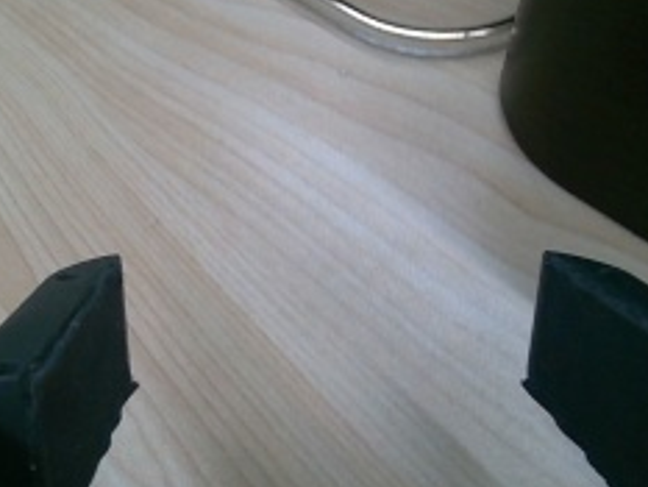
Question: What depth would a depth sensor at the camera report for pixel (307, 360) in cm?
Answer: 13.5cm

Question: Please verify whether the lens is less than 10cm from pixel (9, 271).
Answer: no

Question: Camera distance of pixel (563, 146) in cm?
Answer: 15.0cm

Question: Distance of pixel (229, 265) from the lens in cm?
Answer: 14.9cm

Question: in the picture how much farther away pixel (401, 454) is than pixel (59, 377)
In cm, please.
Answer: 5.6cm

